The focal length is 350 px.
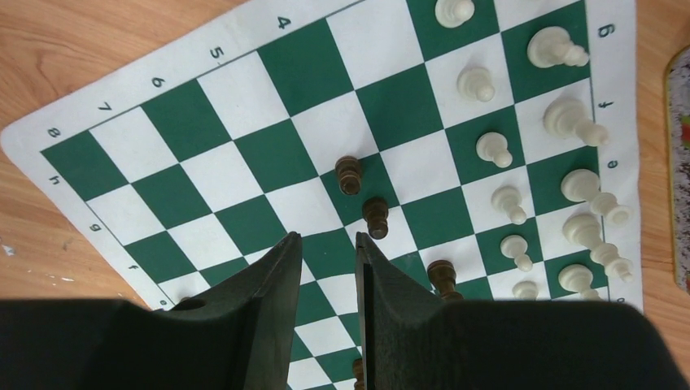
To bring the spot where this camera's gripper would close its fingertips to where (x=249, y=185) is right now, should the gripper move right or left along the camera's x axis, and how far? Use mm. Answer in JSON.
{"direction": "left", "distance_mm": 50}

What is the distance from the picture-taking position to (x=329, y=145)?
196 mm

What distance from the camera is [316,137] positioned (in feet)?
0.637

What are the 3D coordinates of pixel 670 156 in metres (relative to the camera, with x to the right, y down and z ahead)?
(0.180, -0.020, 0.190)

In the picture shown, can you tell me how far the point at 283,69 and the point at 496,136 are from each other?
0.383 ft

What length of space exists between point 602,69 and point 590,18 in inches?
1.03

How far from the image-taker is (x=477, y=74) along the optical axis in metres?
0.170

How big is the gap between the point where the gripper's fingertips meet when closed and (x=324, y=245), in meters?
0.082

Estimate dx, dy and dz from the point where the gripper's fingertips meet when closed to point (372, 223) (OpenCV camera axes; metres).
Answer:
(0.023, -0.002, 0.048)

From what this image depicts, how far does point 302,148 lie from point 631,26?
0.555ft

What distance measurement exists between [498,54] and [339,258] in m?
0.151

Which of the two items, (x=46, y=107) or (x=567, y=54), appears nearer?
(x=567, y=54)

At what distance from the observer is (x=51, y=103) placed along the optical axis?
0.629 ft

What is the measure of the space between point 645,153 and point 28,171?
1.184 ft

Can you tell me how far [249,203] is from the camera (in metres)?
0.217

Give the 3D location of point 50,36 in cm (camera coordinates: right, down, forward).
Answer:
(-14.7, -7.9, 17.6)

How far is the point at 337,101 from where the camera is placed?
0.184 meters

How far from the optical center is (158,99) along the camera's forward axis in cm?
18.8

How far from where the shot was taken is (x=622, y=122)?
0.600 feet

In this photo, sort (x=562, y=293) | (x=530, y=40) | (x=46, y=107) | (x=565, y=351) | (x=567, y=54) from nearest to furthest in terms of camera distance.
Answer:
(x=565, y=351) → (x=567, y=54) → (x=530, y=40) → (x=46, y=107) → (x=562, y=293)

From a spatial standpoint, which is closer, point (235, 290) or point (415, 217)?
point (235, 290)

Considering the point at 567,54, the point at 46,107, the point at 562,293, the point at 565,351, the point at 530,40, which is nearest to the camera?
the point at 565,351

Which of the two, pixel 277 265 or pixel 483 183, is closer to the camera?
pixel 277 265

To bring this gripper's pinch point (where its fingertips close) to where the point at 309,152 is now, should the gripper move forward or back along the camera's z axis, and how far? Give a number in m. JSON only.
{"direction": "forward", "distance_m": 0.050}

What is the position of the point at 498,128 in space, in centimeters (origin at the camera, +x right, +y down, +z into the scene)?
(8.4, -3.5, 18.8)

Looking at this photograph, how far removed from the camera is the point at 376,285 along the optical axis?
8.7 centimetres

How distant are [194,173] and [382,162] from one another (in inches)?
4.39
